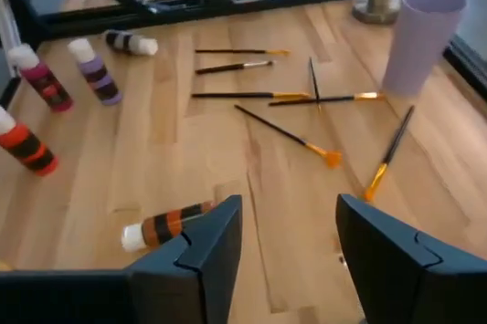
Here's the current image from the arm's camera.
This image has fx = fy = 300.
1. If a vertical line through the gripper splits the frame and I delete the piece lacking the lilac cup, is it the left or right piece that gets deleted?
Left
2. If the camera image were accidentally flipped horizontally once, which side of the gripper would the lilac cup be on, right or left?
Left
